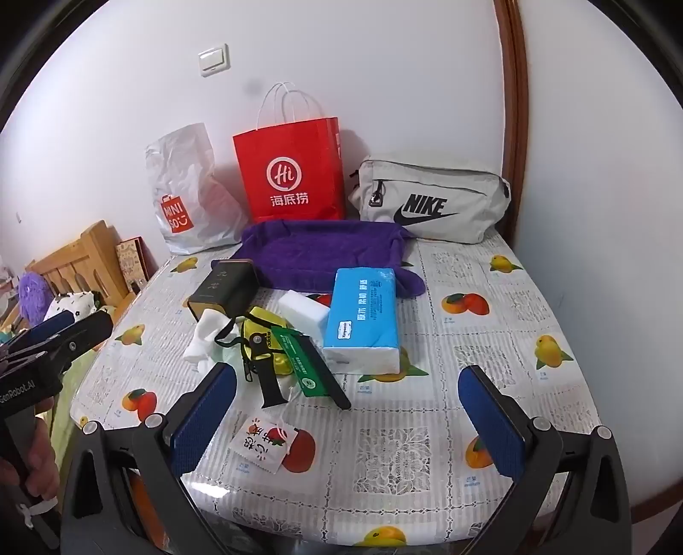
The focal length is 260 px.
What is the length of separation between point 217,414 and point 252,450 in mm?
214

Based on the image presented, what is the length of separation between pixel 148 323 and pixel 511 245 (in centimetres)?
98.2

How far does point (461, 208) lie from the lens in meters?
0.516

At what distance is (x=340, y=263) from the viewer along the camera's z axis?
1.686 ft

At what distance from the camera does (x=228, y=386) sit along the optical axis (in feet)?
0.310

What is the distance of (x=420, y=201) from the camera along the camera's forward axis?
53.3cm

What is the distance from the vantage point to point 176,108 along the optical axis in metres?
0.517

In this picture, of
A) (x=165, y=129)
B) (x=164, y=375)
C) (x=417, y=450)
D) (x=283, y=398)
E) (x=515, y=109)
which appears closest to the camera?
(x=417, y=450)

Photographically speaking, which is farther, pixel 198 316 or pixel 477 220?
pixel 477 220

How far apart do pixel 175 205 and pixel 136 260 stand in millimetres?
503

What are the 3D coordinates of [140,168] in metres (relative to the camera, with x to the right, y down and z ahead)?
(-0.706, -0.417, 0.618)

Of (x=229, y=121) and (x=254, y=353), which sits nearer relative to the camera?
(x=254, y=353)

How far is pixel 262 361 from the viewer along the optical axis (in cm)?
29.1

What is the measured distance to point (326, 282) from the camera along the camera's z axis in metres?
0.443

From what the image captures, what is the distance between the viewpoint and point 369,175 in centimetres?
57.3

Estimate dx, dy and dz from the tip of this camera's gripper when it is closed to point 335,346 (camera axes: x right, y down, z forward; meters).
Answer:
(-0.014, 0.027, 0.164)

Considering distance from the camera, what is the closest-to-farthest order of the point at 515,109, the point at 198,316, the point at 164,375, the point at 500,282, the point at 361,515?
the point at 361,515 → the point at 164,375 → the point at 198,316 → the point at 500,282 → the point at 515,109

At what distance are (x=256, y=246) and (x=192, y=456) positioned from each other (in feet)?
1.845

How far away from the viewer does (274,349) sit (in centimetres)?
32.0

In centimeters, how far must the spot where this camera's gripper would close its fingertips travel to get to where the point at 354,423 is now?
18.0

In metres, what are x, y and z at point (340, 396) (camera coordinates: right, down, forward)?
(-0.007, 0.121, 0.284)

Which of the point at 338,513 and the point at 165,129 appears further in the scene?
the point at 165,129

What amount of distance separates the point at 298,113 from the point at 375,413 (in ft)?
2.246

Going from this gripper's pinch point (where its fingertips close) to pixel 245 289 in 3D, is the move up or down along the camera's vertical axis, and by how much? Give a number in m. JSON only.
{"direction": "up", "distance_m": 0.038}

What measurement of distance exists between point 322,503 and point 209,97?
893 millimetres

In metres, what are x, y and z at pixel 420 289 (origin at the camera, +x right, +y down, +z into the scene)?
(0.124, -0.002, 0.430)

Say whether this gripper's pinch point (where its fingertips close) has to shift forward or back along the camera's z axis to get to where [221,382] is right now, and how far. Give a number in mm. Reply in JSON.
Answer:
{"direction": "back", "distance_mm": 40}
